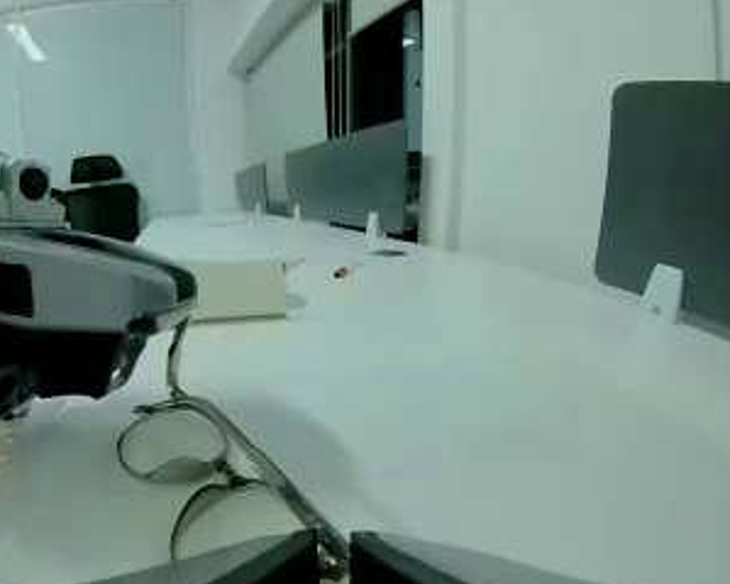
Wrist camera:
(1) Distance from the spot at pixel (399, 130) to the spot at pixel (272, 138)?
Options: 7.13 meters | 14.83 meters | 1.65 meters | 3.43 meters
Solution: 1.65 meters
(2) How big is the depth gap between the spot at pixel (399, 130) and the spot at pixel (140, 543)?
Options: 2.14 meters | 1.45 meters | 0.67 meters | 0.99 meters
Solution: 0.67 meters
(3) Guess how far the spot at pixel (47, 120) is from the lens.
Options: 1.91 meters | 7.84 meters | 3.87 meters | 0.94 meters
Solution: 1.91 meters
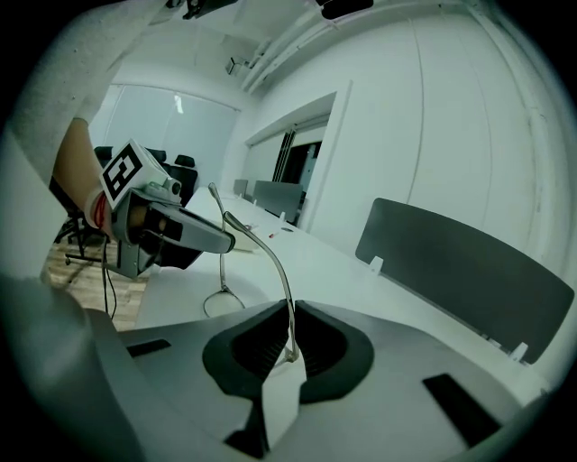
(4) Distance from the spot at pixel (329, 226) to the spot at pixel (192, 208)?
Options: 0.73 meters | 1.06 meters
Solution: 0.73 meters
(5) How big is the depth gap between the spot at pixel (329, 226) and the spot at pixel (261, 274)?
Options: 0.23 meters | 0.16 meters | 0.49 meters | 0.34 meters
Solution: 0.49 meters
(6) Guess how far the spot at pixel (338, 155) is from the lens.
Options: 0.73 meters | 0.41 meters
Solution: 0.73 meters
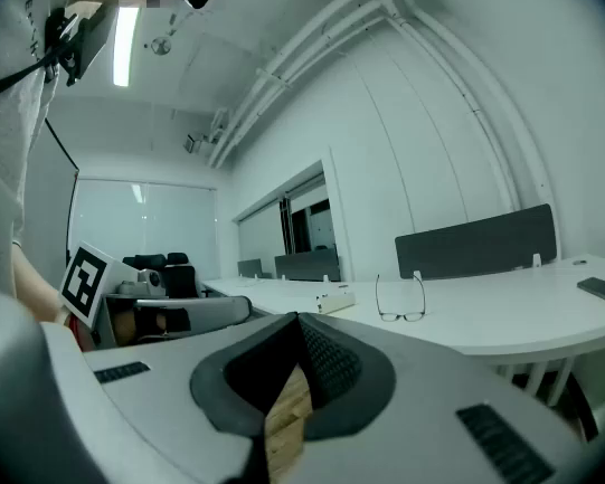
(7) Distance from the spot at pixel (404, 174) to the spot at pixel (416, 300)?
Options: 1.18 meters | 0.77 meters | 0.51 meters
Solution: 0.77 meters
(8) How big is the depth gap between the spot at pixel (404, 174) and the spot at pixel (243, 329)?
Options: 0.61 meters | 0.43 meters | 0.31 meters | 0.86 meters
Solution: 0.86 meters
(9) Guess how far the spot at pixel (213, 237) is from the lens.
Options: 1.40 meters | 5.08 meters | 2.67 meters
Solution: 2.67 meters
